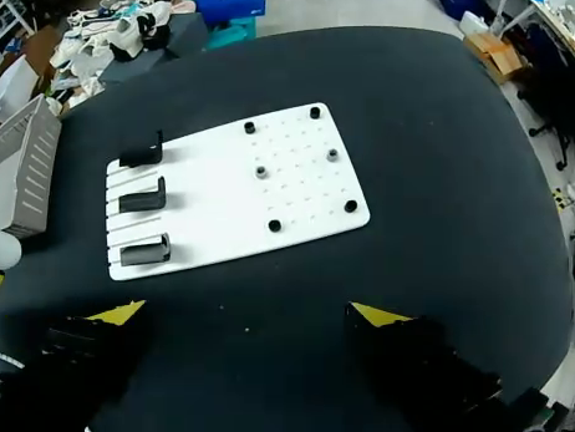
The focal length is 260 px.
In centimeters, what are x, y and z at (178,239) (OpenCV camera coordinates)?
(-11.5, 2.6, 26.2)

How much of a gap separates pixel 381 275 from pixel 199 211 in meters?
0.205

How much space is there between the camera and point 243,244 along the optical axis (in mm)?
261

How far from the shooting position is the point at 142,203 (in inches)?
9.82

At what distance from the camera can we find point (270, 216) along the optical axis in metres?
0.268

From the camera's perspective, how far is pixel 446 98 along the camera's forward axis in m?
0.324

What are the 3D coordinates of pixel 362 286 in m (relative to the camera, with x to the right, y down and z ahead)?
(0.079, 0.072, 0.256)

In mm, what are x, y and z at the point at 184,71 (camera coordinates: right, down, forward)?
(-154, -228, 343)

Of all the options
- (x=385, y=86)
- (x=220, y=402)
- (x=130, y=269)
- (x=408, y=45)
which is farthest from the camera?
(x=408, y=45)

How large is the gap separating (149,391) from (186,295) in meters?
0.132

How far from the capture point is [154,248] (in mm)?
236

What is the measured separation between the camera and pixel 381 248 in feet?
0.872

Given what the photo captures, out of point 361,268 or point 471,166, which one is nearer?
point 361,268

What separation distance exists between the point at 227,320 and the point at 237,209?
116mm

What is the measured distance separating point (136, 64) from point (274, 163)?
0.582 metres

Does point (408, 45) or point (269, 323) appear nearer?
point (269, 323)

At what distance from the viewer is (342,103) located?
0.317 m

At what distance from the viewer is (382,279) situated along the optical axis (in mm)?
257

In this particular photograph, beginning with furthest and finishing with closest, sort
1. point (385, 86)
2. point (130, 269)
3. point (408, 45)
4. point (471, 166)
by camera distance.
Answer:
point (408, 45) → point (385, 86) → point (471, 166) → point (130, 269)

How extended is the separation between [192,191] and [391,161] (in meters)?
0.234

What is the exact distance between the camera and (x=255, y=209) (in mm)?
270

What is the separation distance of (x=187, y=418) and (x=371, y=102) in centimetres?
45.0
